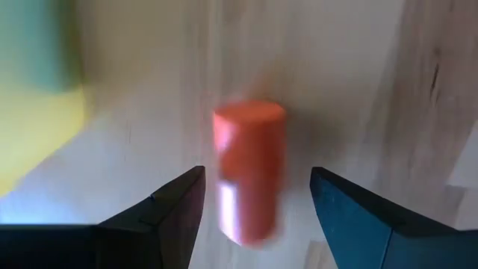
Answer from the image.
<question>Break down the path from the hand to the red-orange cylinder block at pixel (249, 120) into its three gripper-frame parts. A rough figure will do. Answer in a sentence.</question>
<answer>The move is 0.01 meters to the left, 0.03 meters up and 0.01 meters back.</answer>
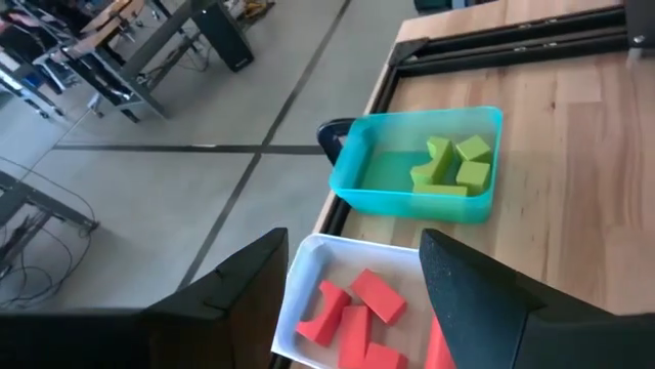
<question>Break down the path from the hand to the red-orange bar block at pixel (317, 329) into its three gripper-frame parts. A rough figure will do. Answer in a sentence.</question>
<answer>The move is 0.02 meters to the left, 0.20 meters down and 0.18 meters forward.</answer>
